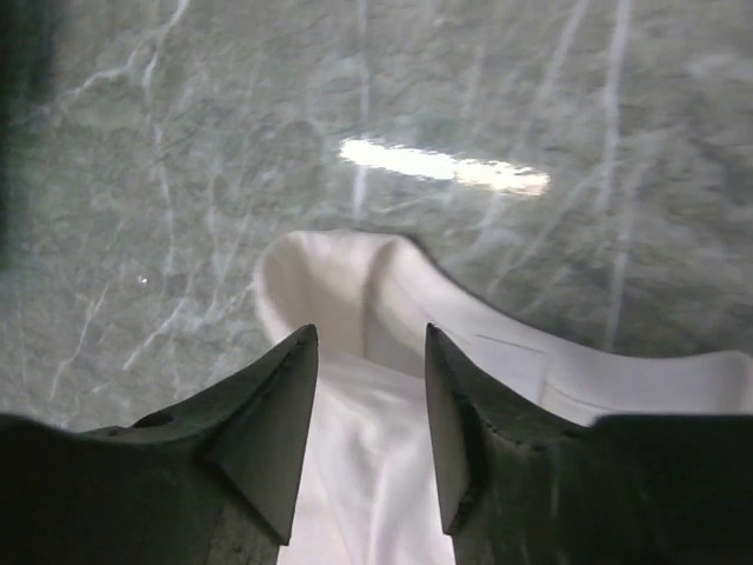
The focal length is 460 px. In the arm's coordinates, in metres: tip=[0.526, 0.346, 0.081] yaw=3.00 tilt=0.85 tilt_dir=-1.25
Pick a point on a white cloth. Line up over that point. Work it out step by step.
White cloth: pixel (370, 291)
Where the gripper would land: (431, 307)
Error right in the picture ≈ -0.026 m
Error up in the picture ≈ 0.006 m
Picture right, in the arm's axes = (cos(yaw), sin(yaw)) = (cos(3.00), sin(3.00)) = (-0.990, 0.141)
Picture up, in the arm's axes = (-sin(yaw), cos(yaw)) = (-0.141, -0.990)
Move = error right * picture right + error up * picture up = -0.026 * (-0.990, 0.141) + 0.006 * (-0.141, -0.990) = (0.025, -0.010) m
New position = tip + move = (0.526, 0.346) + (0.025, -0.010) = (0.551, 0.336) m
Distance to move = sqrt(0.025^2 + (-0.010)^2) = 0.027 m
Lined up already (within 0.02 m)? 0.027 >= 0.02, so no
